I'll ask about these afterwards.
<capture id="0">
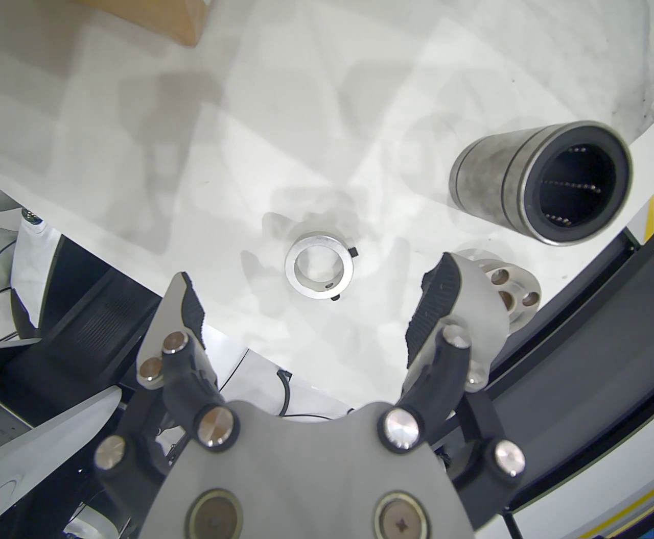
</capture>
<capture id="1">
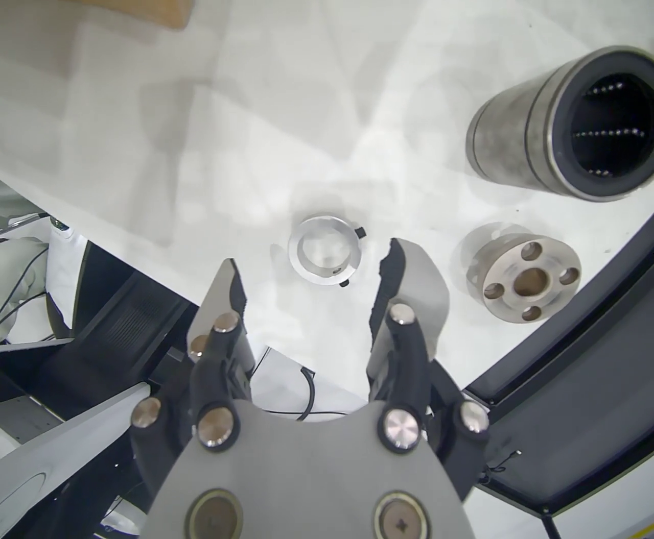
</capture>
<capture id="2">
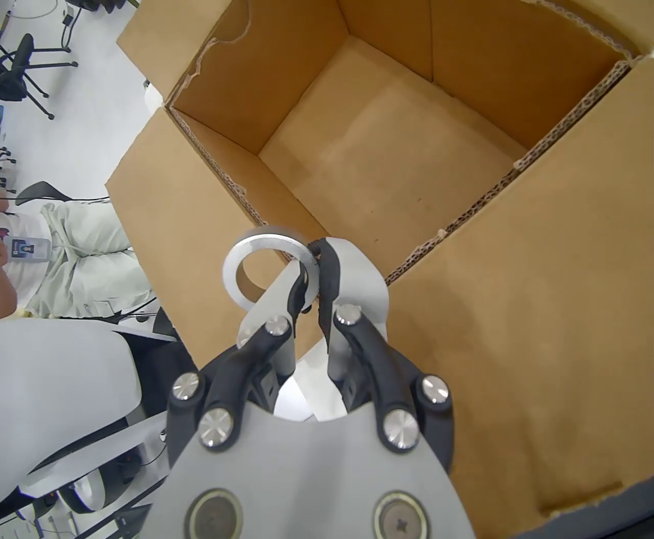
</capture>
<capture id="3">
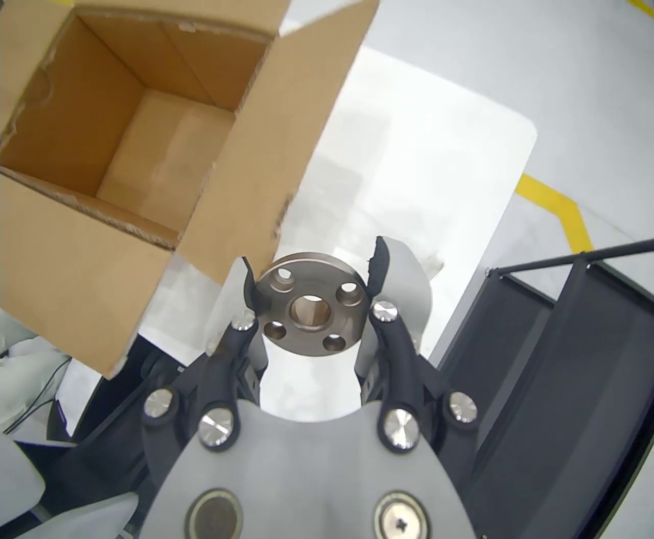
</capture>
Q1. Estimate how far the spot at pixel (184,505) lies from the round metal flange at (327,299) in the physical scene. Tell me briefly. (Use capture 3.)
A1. It's about 3.0 inches.

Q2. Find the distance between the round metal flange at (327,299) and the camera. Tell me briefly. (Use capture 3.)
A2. Approximately 4.2 inches.

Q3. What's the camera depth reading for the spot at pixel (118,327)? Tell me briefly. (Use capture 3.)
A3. Around 8.2 inches.

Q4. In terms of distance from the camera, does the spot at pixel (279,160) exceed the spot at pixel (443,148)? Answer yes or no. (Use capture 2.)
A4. yes

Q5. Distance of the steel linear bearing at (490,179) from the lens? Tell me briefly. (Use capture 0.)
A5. It's 4.4 inches away.

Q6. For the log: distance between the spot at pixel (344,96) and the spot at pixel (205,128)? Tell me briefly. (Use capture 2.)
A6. Somewhere around 7.5 inches.

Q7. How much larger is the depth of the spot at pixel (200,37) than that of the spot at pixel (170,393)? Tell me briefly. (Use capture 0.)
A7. 2.9 inches farther.

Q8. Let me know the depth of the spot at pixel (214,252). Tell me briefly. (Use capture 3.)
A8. Maybe 7.7 inches.

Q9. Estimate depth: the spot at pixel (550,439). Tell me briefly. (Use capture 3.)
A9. I'd estimate 19.0 inches.

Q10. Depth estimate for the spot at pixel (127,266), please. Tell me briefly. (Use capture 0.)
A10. Roughly 8.1 inches from the viewpoint.

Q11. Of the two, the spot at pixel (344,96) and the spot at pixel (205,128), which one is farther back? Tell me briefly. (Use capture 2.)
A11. That would be the spot at pixel (344,96).

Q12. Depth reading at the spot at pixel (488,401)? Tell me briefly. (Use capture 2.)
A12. The spot at pixel (488,401) sits about 4.9 inches away.

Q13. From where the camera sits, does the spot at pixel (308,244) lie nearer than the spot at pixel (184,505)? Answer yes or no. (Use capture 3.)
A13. no

